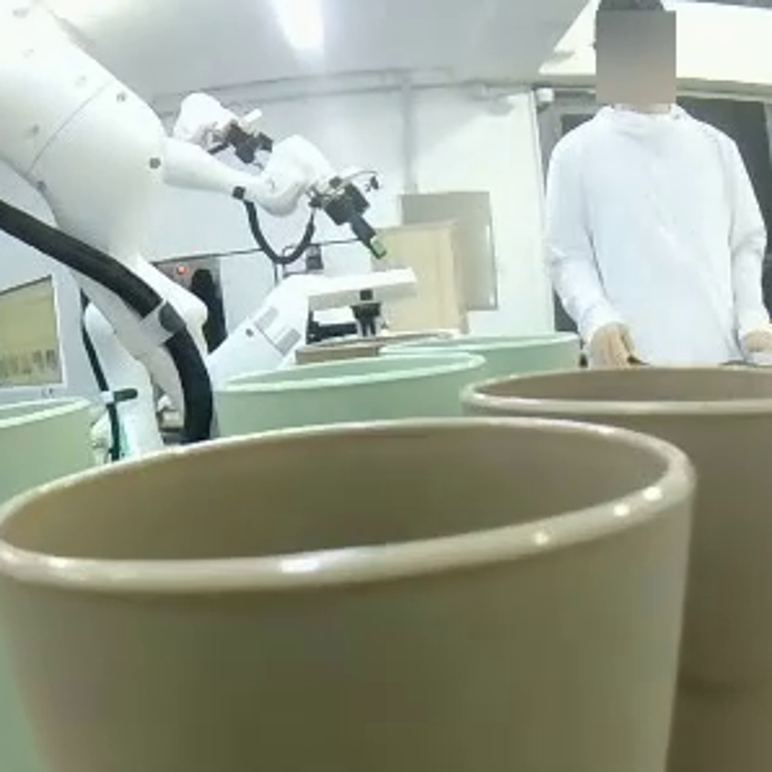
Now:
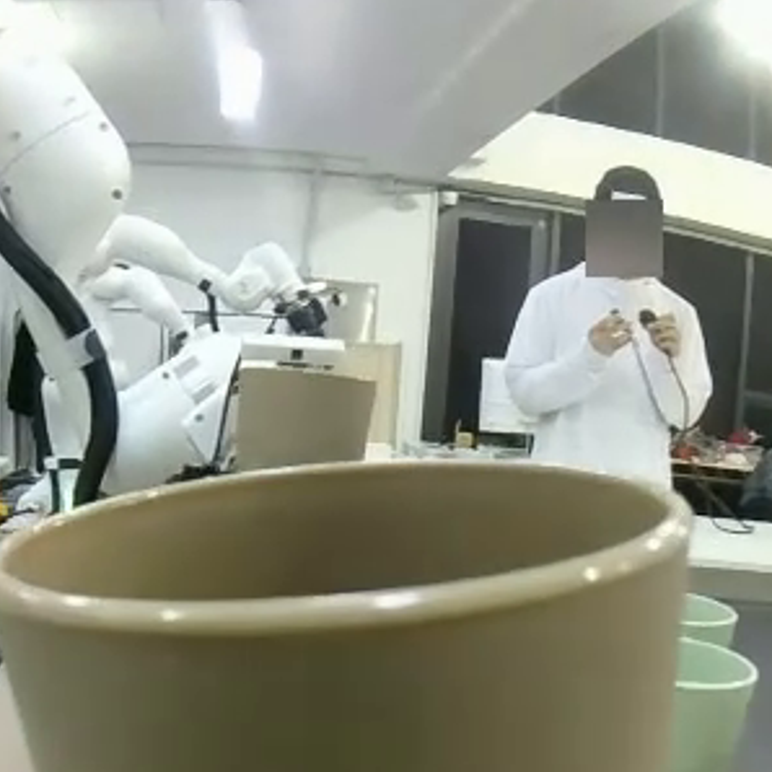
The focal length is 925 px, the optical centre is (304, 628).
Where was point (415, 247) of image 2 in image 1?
[520, 150]
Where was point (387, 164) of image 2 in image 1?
[473, 70]
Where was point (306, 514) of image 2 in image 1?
moved
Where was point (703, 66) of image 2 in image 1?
out of view
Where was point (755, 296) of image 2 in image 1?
out of view
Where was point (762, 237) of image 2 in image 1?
out of view
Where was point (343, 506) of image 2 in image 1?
moved
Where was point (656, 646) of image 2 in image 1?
on the gripper
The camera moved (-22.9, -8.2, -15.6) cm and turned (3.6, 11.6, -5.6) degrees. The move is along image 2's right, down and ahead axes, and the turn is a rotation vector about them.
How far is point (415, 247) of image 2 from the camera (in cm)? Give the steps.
Match in image 1: (520, 150)
Lens distortion: too large to triangulate
Estimated depth ≈ 654.4 cm
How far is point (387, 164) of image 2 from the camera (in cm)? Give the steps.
Match in image 1: (473, 70)
Lens distortion: too large to triangulate
Estimated depth ≈ 602.0 cm
